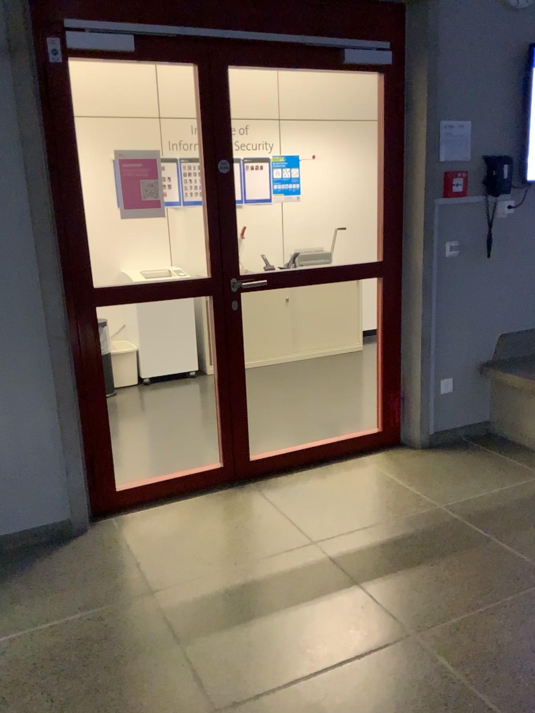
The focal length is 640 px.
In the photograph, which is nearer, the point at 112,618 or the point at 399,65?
the point at 112,618

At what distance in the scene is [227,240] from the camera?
3.15 metres

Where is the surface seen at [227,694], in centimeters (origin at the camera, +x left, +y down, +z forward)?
(12, 102, 194)

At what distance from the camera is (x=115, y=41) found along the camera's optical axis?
270 centimetres

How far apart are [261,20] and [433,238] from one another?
4.67ft

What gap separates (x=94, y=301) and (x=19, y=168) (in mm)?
634

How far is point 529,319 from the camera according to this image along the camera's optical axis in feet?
13.0

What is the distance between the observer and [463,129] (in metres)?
3.47

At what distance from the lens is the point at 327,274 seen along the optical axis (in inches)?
139

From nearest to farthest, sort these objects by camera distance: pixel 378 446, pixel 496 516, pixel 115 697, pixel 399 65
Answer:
pixel 115 697 < pixel 496 516 < pixel 399 65 < pixel 378 446

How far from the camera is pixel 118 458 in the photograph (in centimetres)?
375

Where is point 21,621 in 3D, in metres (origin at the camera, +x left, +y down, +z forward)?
(0.89, 0.96, 2.31)

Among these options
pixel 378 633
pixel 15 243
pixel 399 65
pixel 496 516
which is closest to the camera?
pixel 378 633

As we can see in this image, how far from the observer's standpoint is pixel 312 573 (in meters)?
2.55

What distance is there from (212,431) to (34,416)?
159cm

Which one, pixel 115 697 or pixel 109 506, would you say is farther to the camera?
pixel 109 506

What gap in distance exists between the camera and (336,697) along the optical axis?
191 cm

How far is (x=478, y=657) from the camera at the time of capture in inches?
80.7

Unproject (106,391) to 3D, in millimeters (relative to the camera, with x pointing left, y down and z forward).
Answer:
(781, 172, 3110)

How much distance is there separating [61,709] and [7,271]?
1637mm

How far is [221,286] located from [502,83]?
6.35 feet

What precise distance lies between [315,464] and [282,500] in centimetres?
47

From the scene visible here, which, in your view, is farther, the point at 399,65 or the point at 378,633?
the point at 399,65
